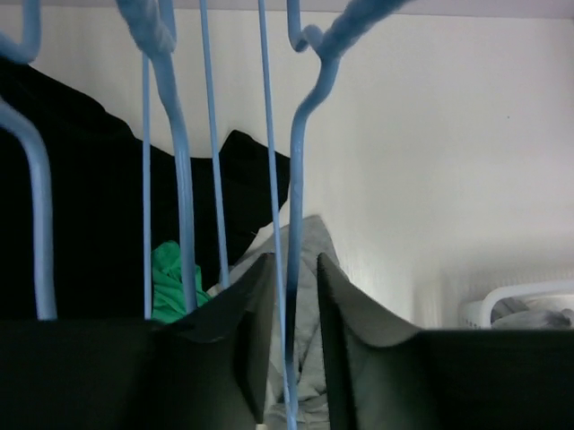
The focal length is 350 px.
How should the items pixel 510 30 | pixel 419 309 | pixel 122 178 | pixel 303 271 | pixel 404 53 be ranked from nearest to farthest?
pixel 122 178 → pixel 303 271 → pixel 419 309 → pixel 404 53 → pixel 510 30

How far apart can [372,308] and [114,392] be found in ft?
0.22

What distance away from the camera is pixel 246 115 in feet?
1.66

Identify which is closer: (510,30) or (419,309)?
(419,309)

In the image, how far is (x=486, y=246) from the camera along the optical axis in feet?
1.82

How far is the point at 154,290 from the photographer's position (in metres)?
0.41

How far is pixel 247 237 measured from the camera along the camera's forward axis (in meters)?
0.47

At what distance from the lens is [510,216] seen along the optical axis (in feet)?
1.87

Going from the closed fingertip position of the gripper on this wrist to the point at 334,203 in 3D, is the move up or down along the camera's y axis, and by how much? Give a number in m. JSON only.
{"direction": "up", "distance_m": 0.036}

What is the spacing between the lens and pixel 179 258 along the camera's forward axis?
43.5 centimetres

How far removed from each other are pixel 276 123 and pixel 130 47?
0.23m

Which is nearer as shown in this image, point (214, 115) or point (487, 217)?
point (214, 115)

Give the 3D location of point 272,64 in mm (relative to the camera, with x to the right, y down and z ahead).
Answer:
(-29, -225, 521)

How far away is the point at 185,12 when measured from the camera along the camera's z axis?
1.653 ft

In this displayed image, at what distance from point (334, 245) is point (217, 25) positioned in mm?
367

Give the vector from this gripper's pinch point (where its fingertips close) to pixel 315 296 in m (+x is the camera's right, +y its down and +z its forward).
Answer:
(0.031, 0.090, 0.320)

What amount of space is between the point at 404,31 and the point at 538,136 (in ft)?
0.96

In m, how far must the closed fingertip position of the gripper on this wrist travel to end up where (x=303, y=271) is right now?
0.33

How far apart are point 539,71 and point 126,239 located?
716 mm

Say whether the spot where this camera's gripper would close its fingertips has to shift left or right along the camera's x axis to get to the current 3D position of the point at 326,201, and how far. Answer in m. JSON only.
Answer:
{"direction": "right", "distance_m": 0.051}

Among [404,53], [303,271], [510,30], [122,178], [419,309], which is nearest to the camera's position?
[122,178]

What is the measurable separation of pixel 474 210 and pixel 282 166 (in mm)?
318

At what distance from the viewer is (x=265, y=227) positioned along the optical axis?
1.623 ft

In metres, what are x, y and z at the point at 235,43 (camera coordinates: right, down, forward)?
(-0.083, -0.254, 0.514)

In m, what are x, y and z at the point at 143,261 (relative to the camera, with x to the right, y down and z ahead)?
(-0.179, 0.055, 0.423)

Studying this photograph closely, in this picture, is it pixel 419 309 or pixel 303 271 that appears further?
pixel 419 309

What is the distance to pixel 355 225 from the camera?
1.708 feet
